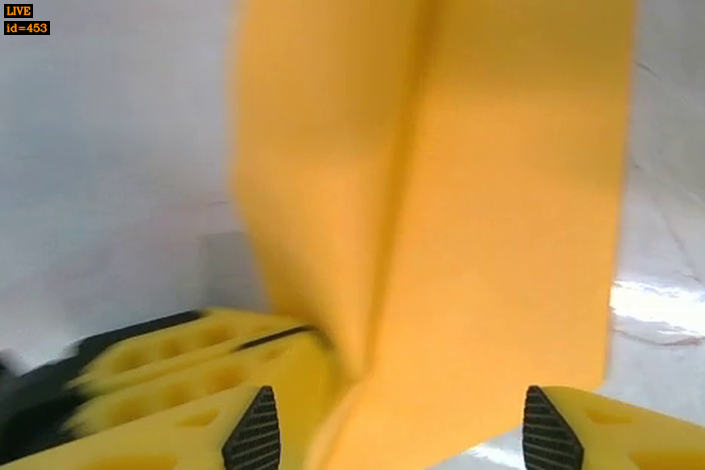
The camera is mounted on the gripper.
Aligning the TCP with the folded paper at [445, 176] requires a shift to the right.
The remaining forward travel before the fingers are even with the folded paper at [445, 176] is 0.060 metres.
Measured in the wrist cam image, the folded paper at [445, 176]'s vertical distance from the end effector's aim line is 0.014 metres up.
